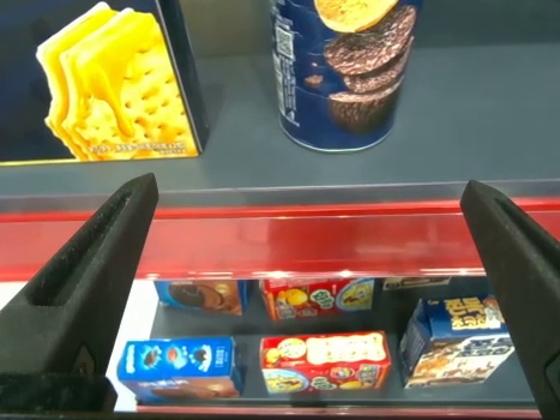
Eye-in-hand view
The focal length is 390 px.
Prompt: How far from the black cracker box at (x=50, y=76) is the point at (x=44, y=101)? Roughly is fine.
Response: Approximately 16mm.

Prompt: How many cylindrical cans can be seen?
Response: One

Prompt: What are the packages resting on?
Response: Dark grey shelves

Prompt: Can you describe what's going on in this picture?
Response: Two dark jaws of a gripper reach in from the sides toward store-style shelves of packaged snacks. The upper shelf holds a dark box with yellow crackers pictured on it and a blue cylindrical can, while several small blue and red boxes sit on the shelf below. A shiny red strip runs along the front edge of the upper shelf.

